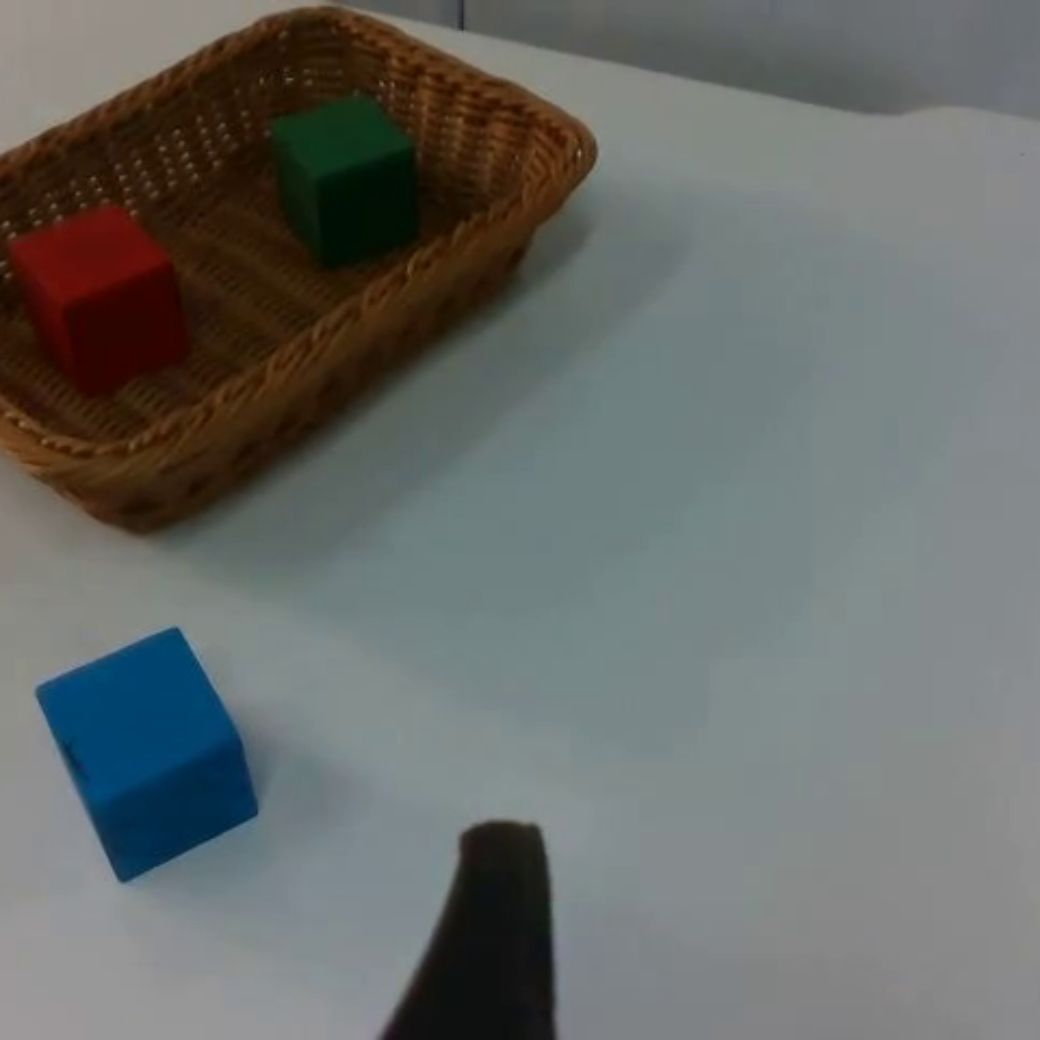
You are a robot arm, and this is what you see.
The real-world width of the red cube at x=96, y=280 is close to 63 mm.
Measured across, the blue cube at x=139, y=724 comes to 48 mm.
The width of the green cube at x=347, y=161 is 64 mm.
